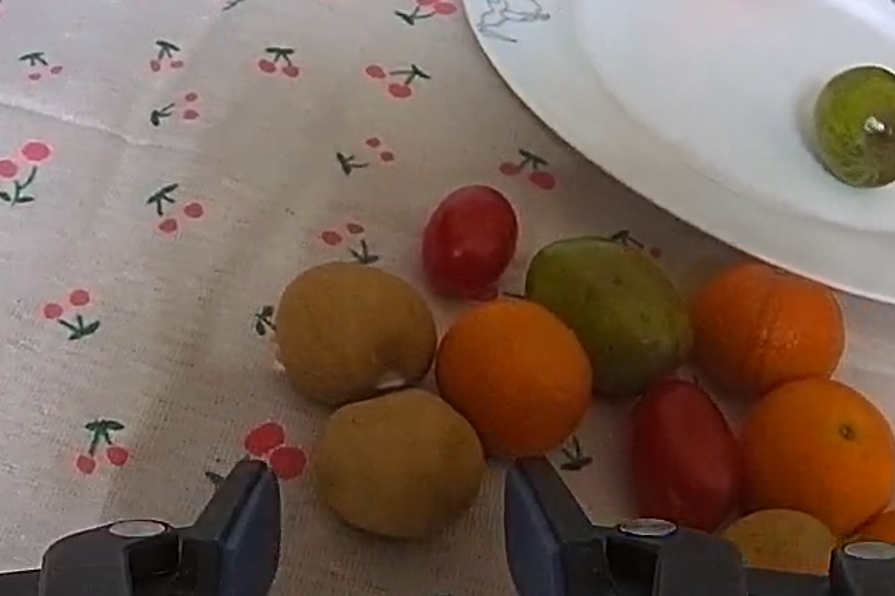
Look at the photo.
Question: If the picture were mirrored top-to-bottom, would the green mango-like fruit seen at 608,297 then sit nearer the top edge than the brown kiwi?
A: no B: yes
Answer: A

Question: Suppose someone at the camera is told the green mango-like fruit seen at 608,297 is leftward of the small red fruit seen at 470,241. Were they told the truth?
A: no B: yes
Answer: A

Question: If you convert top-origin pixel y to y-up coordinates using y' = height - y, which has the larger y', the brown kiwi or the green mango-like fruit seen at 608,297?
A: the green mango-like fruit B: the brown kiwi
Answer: A

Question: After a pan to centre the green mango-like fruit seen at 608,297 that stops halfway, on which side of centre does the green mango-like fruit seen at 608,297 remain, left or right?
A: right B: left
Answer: A

